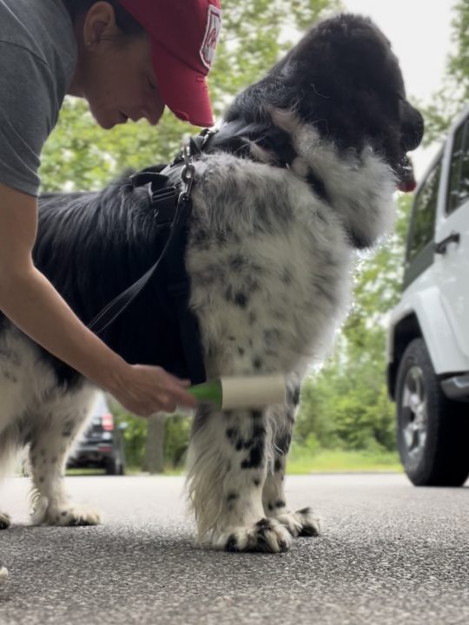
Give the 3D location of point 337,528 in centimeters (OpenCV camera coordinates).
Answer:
(39, 82, 360)

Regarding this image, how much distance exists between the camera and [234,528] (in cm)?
290

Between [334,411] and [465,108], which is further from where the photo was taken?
[334,411]

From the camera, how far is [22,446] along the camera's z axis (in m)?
3.73

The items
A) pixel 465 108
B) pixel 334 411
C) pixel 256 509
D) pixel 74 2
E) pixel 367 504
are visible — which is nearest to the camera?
pixel 74 2

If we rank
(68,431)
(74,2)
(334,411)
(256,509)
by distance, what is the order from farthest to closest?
(334,411) → (68,431) → (256,509) → (74,2)

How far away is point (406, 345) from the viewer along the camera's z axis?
22.2 ft

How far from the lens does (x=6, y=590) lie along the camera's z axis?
80.5 inches

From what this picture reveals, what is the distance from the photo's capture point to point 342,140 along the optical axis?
321 cm

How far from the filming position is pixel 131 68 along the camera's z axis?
2391 millimetres

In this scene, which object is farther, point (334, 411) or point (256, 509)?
point (334, 411)

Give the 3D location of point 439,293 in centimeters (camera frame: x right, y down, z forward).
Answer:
(124, -11, 575)

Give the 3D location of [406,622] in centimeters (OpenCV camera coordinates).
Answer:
(30, 54, 167)

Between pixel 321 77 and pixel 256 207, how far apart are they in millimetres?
533

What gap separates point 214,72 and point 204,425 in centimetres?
1501

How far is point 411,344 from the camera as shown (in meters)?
6.44

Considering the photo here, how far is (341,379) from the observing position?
125ft

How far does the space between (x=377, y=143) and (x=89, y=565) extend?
5.57 ft

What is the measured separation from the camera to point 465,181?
5730 mm

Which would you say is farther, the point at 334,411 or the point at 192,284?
the point at 334,411

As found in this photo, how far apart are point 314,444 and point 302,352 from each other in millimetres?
32185

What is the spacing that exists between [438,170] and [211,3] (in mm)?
4474

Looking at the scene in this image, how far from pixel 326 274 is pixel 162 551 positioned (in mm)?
1007
